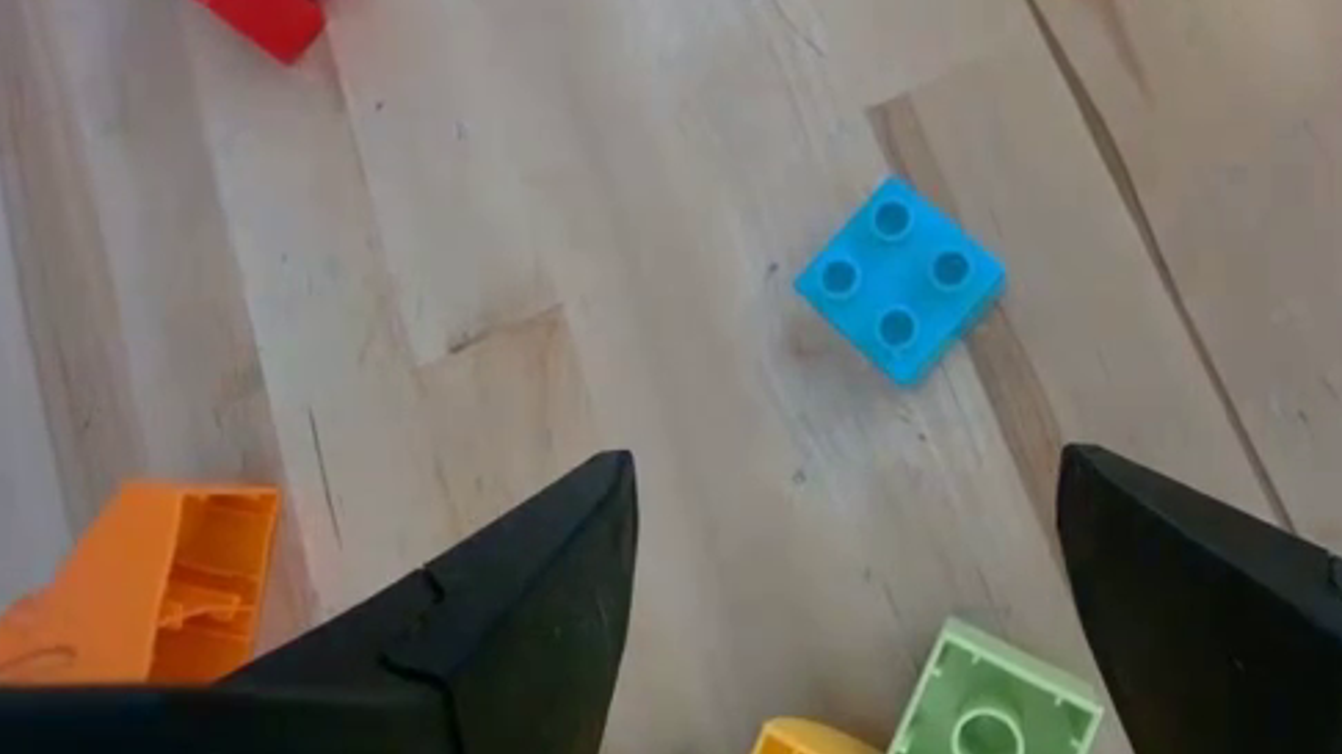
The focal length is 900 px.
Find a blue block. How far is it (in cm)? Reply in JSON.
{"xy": [904, 283], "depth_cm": 18.4}
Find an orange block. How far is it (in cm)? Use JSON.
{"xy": [142, 614], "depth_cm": 20.8}
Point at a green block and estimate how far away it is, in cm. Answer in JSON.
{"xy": [989, 749], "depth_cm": 16.9}
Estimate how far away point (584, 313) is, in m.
0.225
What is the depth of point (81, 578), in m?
0.214
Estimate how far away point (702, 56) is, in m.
0.227
